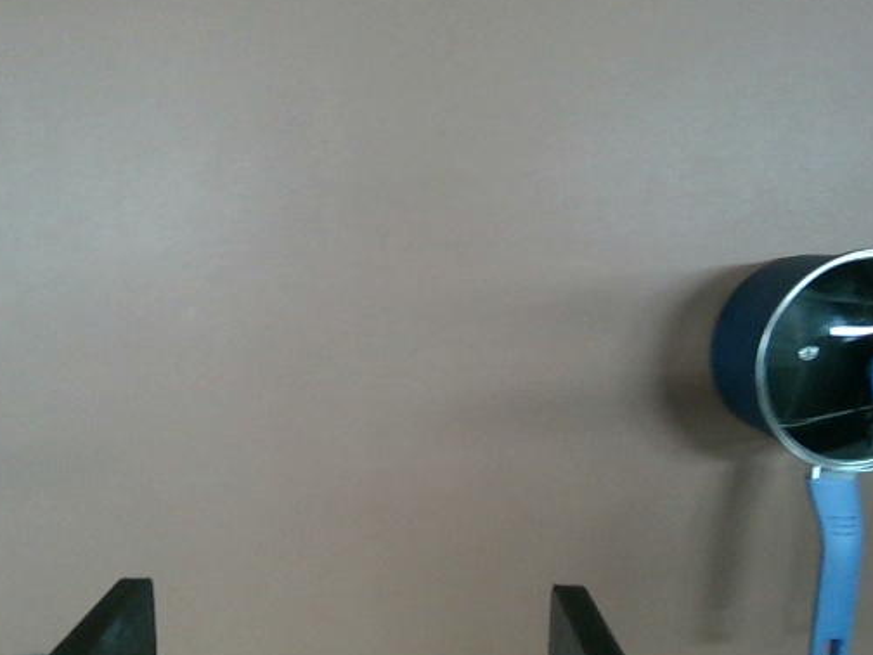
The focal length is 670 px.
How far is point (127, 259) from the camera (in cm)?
54.8
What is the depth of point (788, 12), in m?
0.541
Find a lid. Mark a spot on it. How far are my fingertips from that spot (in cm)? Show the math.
Where the fingertips would meet: pixel (353, 623), depth ≈ 16.4 cm
Lid: pixel (868, 300), depth ≈ 53.0 cm
Forward = object depth - fingertip depth = 53.0 - 16.4 = 36.6 cm
Right of the fingertips ≈ 38.7 cm
Down from the fingertips ≈ -11.7 cm
Straight-line distance = √(forward² + right² + down²) = √(36.6² + 38.7² + (-11.7)²) = 54.5 cm
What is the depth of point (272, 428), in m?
0.577
